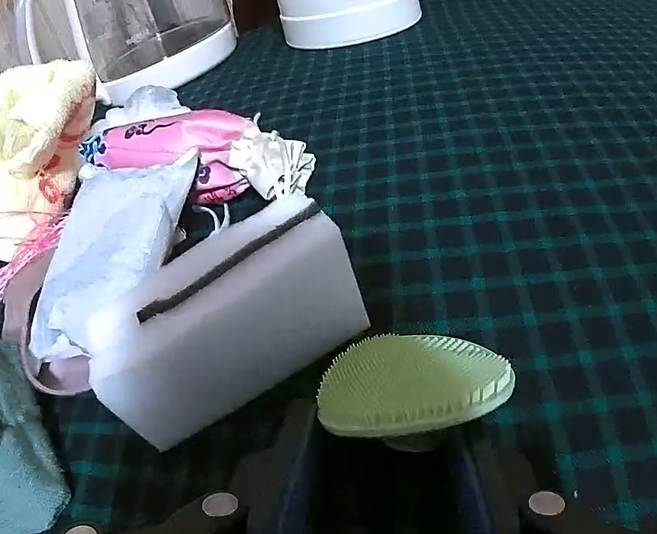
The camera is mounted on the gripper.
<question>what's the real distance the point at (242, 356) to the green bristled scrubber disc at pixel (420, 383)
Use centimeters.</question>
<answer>My estimate is 5.6 cm.</answer>
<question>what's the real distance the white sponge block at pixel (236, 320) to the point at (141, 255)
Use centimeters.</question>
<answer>My estimate is 6.3 cm.</answer>
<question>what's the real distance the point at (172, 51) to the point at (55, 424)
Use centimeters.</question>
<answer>My estimate is 35.0 cm.</answer>
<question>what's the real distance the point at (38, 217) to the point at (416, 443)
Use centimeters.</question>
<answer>My estimate is 24.9 cm.</answer>
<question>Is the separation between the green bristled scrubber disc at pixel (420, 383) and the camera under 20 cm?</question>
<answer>Yep</answer>
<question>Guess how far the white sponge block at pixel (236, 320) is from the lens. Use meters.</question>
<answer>0.134 m from the camera.</answer>
